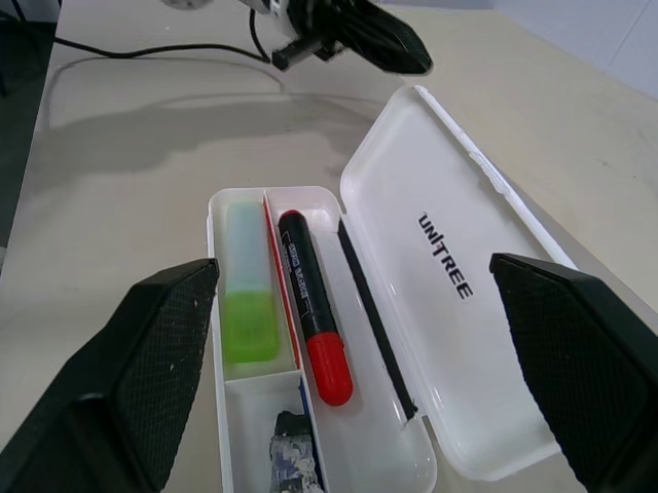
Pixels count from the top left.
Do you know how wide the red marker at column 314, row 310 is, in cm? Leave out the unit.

1.7

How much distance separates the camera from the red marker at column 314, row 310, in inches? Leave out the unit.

8.8

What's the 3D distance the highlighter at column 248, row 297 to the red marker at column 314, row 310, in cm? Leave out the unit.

3.7

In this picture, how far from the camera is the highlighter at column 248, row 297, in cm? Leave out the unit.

22.3

